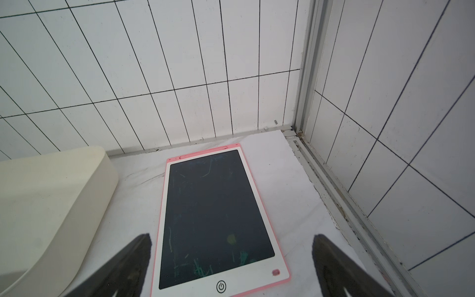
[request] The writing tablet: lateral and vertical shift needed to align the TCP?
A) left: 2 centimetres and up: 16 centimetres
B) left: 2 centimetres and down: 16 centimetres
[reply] B
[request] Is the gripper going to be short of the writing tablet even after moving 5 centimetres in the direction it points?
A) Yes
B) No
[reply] A
